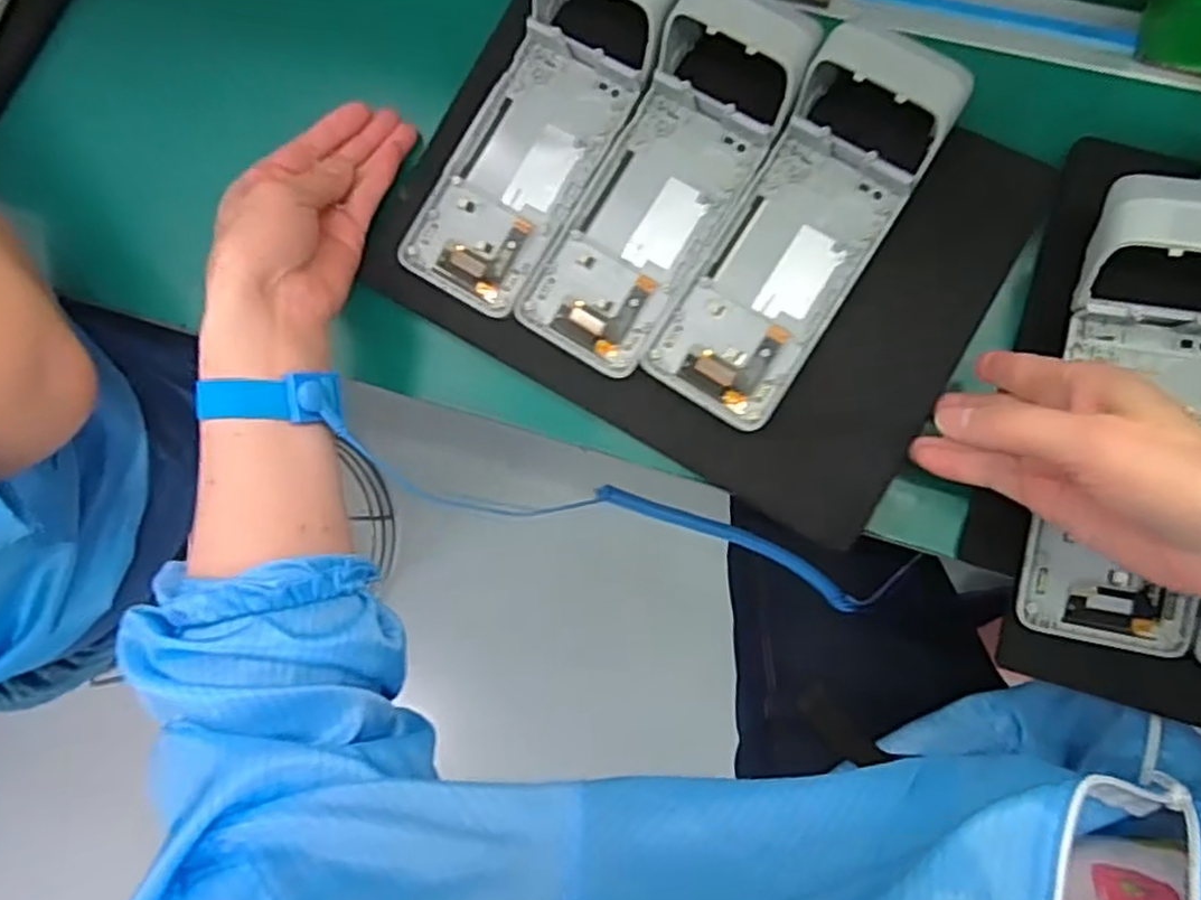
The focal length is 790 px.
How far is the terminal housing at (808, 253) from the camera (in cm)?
44.1
